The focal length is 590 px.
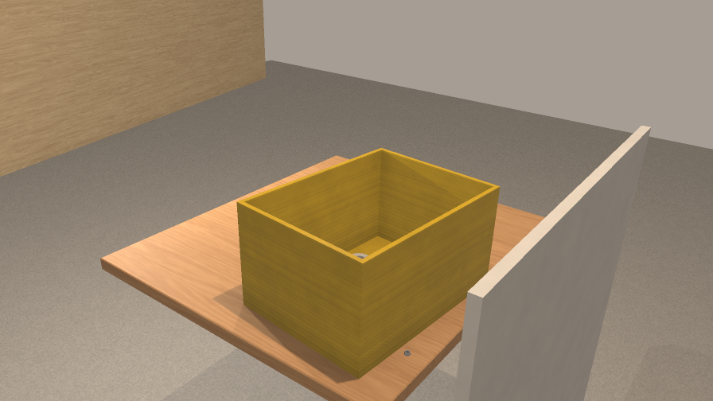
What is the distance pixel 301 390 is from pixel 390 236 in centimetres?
106.8

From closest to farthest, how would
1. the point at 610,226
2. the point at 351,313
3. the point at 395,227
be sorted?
the point at 351,313
the point at 610,226
the point at 395,227

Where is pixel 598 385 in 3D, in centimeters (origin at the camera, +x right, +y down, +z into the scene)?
(92.2, 70.7, 226.2)

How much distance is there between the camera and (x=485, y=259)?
3.934ft

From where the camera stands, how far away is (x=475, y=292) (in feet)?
2.307

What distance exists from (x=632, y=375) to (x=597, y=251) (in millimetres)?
1394

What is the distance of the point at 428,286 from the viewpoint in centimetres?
105.0

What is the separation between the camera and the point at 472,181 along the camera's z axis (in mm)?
1174

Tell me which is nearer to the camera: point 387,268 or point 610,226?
point 387,268

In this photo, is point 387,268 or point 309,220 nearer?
point 387,268

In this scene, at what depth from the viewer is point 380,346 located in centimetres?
98.8

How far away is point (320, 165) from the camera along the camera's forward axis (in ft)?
5.925

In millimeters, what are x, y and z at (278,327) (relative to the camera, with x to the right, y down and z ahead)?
(-142, 232, 1084)

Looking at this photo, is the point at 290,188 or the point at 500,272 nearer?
the point at 500,272

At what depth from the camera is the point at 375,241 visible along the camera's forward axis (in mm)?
1380

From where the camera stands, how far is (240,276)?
1236mm

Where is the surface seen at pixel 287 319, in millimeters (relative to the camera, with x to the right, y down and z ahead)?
(-123, 212, 1056)

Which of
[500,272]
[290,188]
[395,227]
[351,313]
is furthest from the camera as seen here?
[395,227]

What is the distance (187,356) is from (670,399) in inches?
72.84

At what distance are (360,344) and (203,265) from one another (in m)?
0.481

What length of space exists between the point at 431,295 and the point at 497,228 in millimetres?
456

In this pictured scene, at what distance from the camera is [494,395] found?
857 mm

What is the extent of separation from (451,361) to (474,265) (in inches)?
51.63
